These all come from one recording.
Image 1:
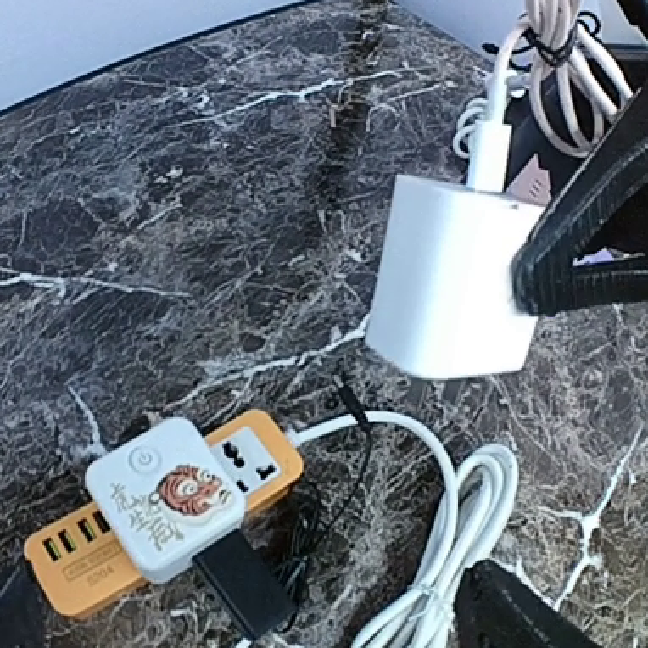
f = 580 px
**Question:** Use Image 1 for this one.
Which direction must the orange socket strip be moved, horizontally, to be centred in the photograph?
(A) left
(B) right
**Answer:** B

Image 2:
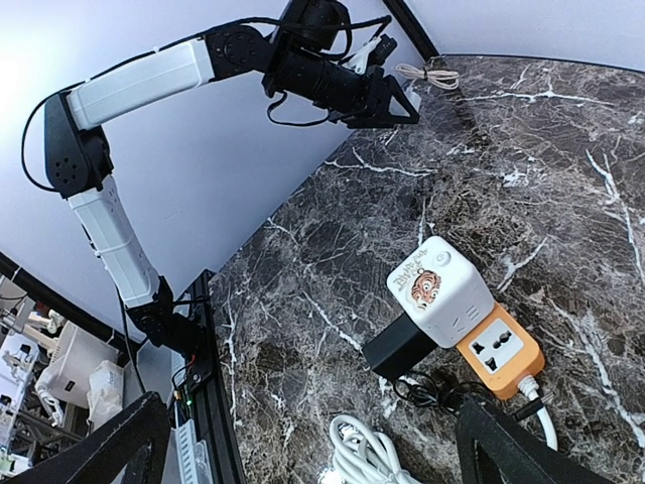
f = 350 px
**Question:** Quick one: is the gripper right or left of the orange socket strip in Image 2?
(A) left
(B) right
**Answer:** A

